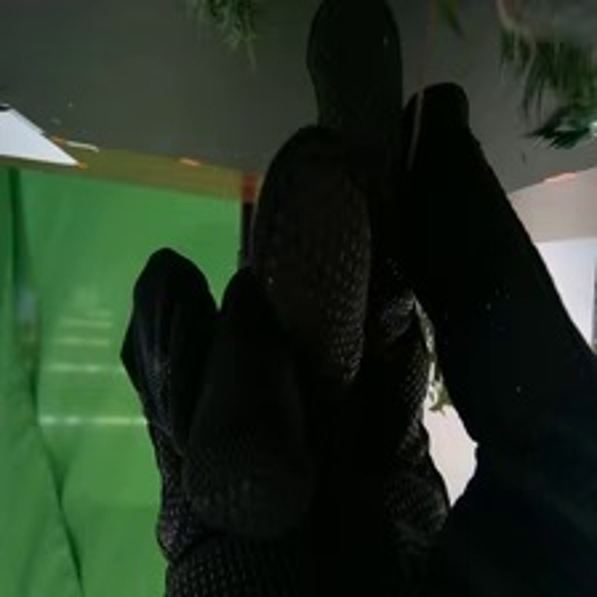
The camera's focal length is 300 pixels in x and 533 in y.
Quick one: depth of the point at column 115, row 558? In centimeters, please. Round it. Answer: 122
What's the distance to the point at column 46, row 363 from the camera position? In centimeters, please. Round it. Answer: 112
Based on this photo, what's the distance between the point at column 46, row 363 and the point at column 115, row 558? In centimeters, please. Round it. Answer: 51
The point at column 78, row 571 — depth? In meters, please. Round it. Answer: 1.18
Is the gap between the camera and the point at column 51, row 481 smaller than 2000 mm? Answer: yes
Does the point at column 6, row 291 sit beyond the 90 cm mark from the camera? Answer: yes
